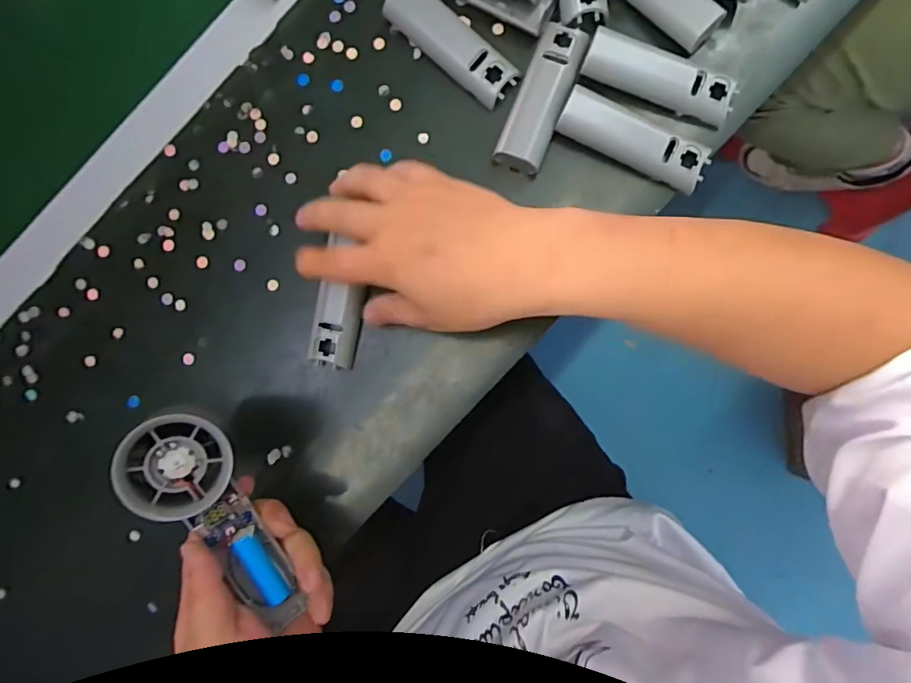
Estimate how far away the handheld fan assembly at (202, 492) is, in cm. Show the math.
Endpoints: (118, 443), (306, 605)
Actual span: about 14.5 cm
Apparent span = sqrt((306 - 118)^2 + (605 - 443)^2) = 248 px
Focal length: about 520 px
Depth = focal length * actual span / apparent span = 520 * 14.5 / 248 = 30.4 cm
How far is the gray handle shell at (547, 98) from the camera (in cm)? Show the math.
Endpoints: (569, 27), (513, 168)
Actual span: about 10.5 cm
Apparent span = sqrt((569 - 513)^2 + (168 - 27)^2) = 152 px
Depth = focal length * actual span / apparent span = 520 * 10.5 / 152 = 35.9 cm
